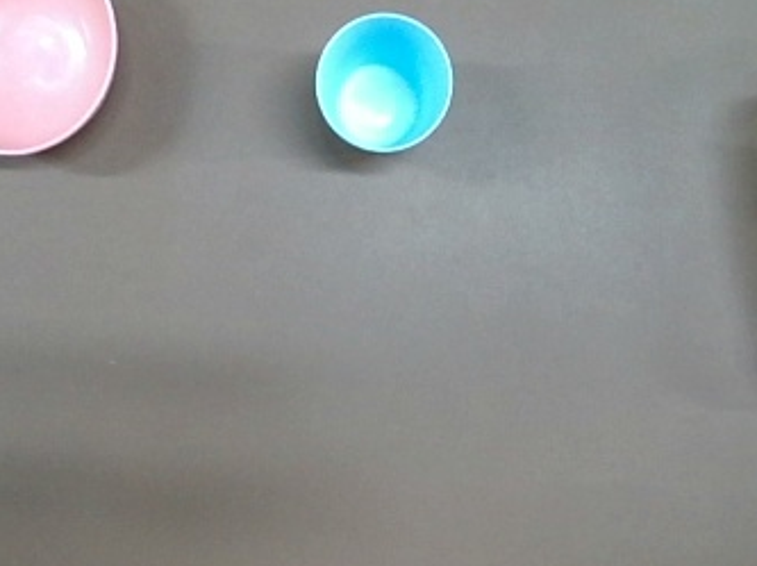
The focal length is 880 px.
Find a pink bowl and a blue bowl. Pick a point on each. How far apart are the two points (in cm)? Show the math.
Pink bowl: at (1, 28), depth ~ 55.3 cm
Blue bowl: at (385, 73), depth ~ 55.5 cm
Offset in the image plane ~ 24.5 cm
Depth offset = 55.5 - 55.3 = 0.2 cm
Straight-line distance = sqrt(offset in the image plane**2 + depth offset**2) = sqrt(24.5**2 + 0.2**2) = 24.5 cm
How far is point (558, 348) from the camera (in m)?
0.58
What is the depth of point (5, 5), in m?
0.55
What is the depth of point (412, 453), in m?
0.60
